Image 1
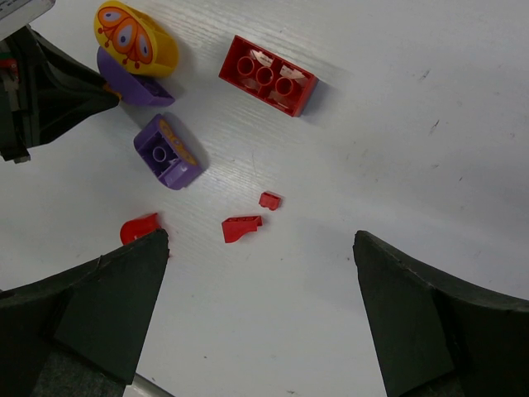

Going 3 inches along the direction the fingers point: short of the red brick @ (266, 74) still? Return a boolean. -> true
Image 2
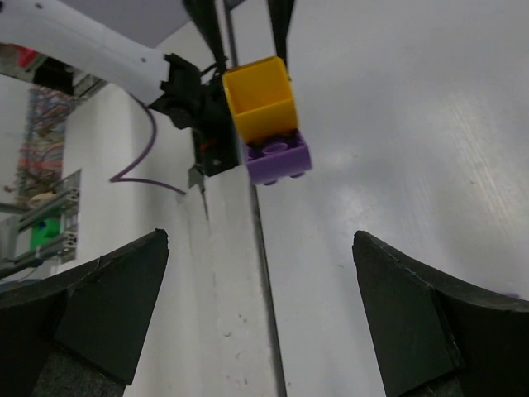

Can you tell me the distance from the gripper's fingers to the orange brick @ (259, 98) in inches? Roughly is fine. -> ~3 inches
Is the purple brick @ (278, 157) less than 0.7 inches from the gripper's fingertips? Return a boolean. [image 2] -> false
